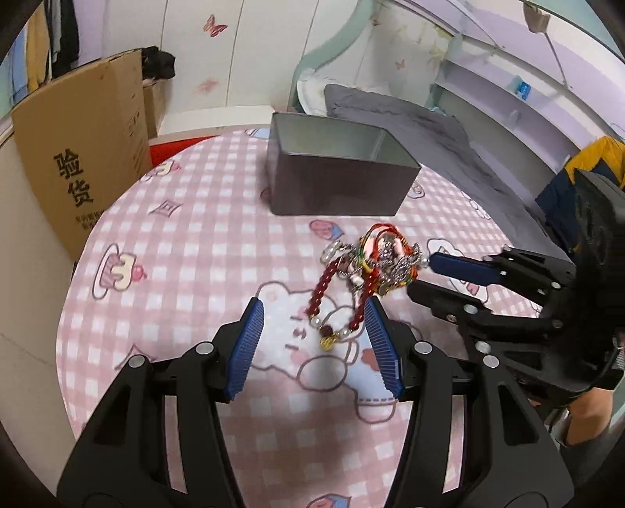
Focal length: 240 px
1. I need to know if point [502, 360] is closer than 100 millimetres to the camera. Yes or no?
yes
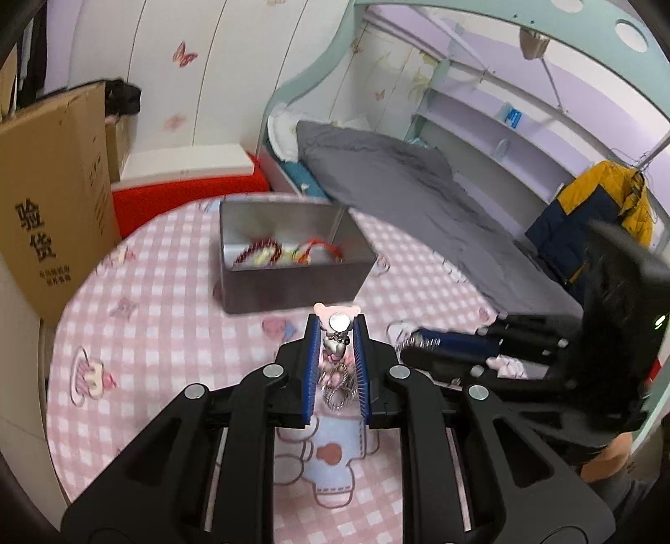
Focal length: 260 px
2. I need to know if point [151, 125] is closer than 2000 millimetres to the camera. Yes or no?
yes
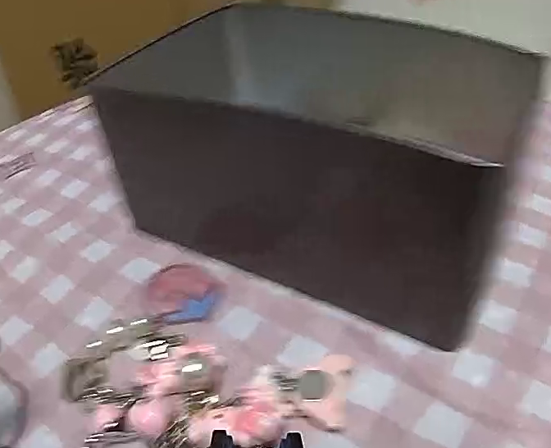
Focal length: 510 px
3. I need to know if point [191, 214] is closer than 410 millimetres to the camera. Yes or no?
yes
